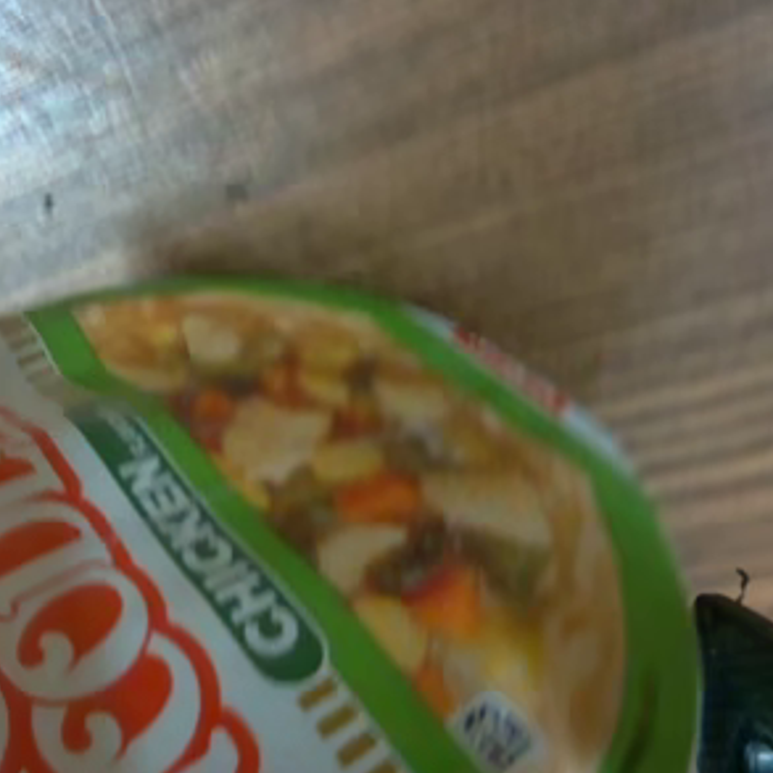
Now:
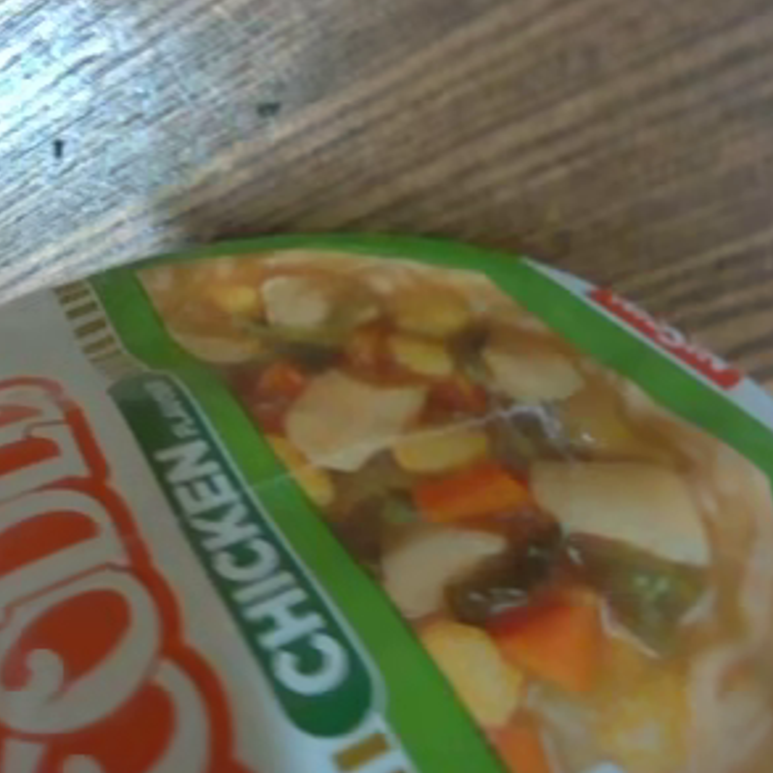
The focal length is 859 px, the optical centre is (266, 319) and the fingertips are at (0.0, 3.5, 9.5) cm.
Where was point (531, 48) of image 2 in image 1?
[458, 168]
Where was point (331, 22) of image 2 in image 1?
[297, 130]
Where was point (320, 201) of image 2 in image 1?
[272, 264]
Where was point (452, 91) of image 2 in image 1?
[392, 193]
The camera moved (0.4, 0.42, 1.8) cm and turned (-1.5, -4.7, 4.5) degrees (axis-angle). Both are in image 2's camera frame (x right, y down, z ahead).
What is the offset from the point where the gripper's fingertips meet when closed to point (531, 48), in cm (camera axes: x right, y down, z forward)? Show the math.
Match in image 1: (458, 168)
Lens distortion: small
With the camera's turn undone = (458, 168) rotated by (1.5, 4.7, -4.5) degrees = (521, 123)
Parallax in y = 123 − 48 = 75 px
Pixels from centre = 123 − 319 = -196 px
Depth = (focal length × move down − pixels from centre × move ahead) / parallax = (859 × 0.42 − (-196) × 1.8) / 75 = (360.78 − (-352.8)) / 75 = 713.58 / 75 = 9.5 cm
Right of the camera = (x − centre x) × depth / focal length = (531 − 266) × 9.5 / 859 = 2.9 cm
Down from the camera = (y − centre y) × depth / focal length = (48 − 319) × 9.5 / 859 = -3.0 cm
From the fingertips = (right, down, depth) − fingertips = (2.9, -3.0, 9.5) − (0.0, 3.5, 9.5) = (2.9, -6.5, 0.0) cm
Between the fingers? no
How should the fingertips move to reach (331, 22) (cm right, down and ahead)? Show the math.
Match in image 1: (297, 130)
Lens distortion: small
With the camera's turn undone = (297, 130) rotated by (1.5, 4.7, -4.5) degrees = (352, 100)
Parallax in y = 100 − 22 = 78 px
Pixels from centre = 100 − 319 = -219 px
Depth = (focal length × move down − pixels from centre × move ahead) / parallax = (859 × 0.42 − (-219) × 1.8) / 78 = (360.78 − (-394.2)) / 78 = 754.98 / 78 = 9.7 cm
Right of the camera = (x − centre x) × depth / focal length = (331 − 266) × 9.7 / 859 = 0.7 cm
Down from the camera = (y − centre y) × depth / focal length = (22 − 319) × 9.7 / 859 = -3.4 cm
From the fingertips = (right, down, depth) − fingertips = (0.7, -3.4, 9.7) − (0.0, 3.5, 9.5) = (0.7, -6.9, 0.2) cm
Between the fingers? no
